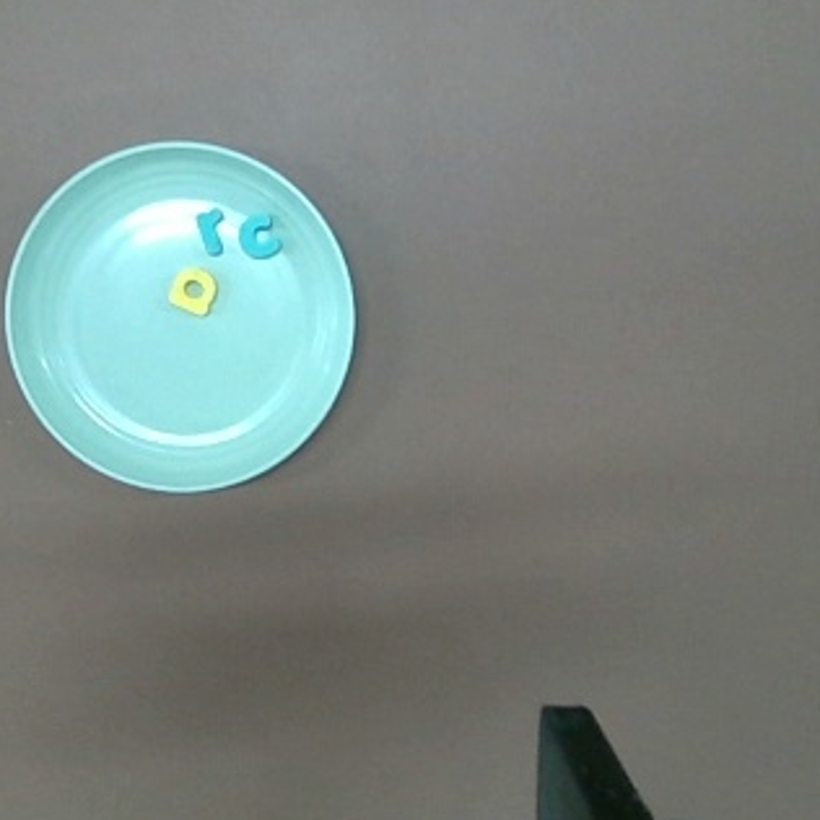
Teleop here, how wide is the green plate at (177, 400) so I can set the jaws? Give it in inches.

Roughly 7.8 in.

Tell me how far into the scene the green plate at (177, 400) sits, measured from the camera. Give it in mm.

Roughly 591 mm from the viewpoint.

